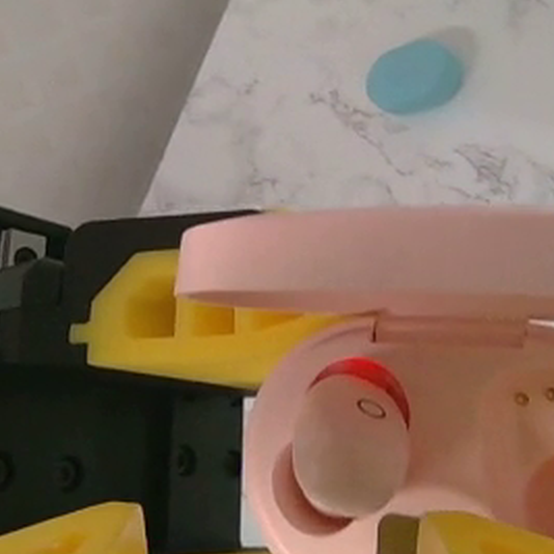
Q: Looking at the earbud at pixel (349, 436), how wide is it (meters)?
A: 0.016 meters
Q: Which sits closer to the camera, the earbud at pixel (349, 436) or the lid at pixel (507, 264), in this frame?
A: The lid
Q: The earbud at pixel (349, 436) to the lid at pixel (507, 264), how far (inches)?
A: 1.6 inches
